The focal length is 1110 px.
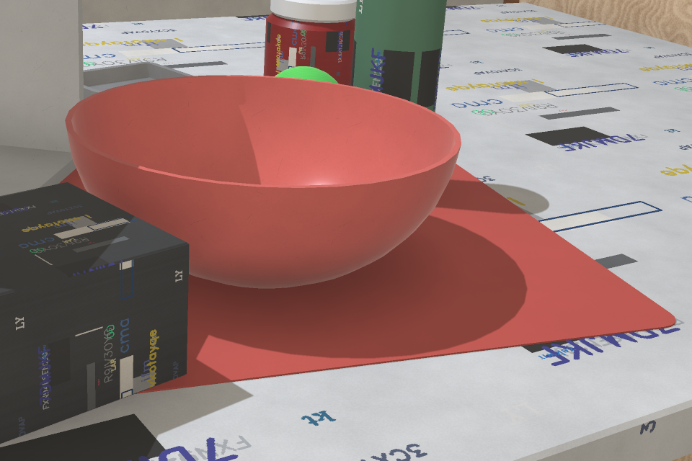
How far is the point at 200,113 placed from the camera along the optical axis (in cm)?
64.1

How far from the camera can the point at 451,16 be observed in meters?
1.29

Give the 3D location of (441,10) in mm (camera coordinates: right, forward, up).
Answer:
(56, 646, 128)

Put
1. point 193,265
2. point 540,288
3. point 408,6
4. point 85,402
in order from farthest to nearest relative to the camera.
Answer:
point 408,6 > point 540,288 > point 193,265 > point 85,402

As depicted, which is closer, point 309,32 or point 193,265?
point 193,265

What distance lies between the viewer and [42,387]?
0.41 metres

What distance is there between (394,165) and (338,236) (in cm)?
13.5

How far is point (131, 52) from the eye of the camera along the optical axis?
1003mm

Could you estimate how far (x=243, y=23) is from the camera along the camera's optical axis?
116.6 centimetres

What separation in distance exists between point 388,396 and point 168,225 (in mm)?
123

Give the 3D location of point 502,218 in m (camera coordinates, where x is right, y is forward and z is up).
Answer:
(0.093, 0.665, 0.007)

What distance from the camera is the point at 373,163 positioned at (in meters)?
0.63

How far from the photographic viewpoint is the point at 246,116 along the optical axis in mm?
651

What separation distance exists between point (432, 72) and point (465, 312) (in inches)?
7.02

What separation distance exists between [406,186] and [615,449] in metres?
0.14

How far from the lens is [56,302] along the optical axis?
402 mm

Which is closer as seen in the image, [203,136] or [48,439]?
[48,439]
